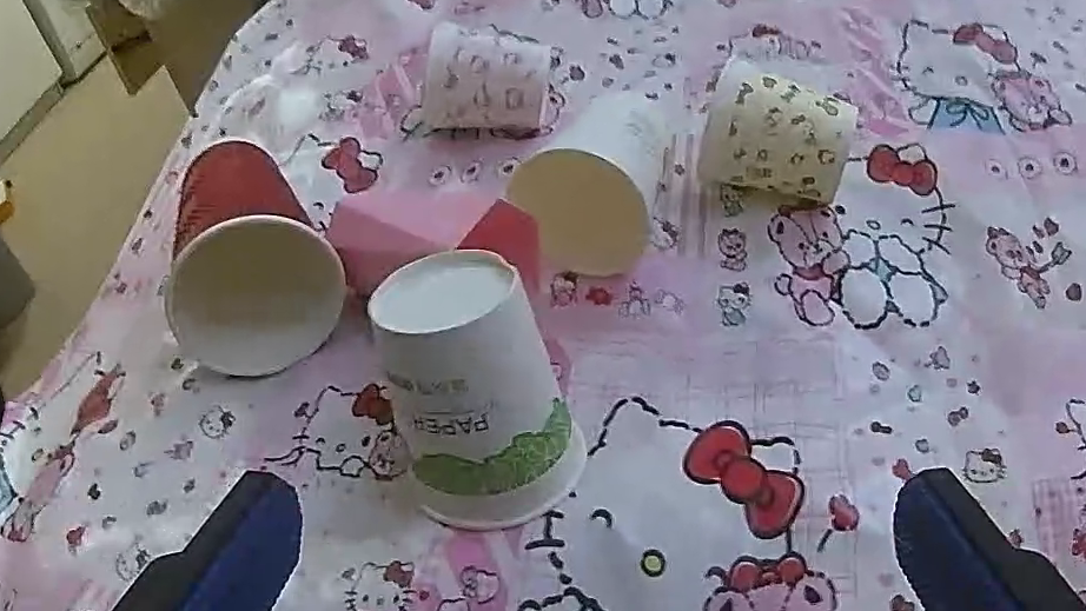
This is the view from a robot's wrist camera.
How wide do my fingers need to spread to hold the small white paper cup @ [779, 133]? Approximately 7.2 centimeters
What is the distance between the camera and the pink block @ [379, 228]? Approximately 32.3 centimeters
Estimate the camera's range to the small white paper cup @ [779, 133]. Approximately 34.4 centimeters
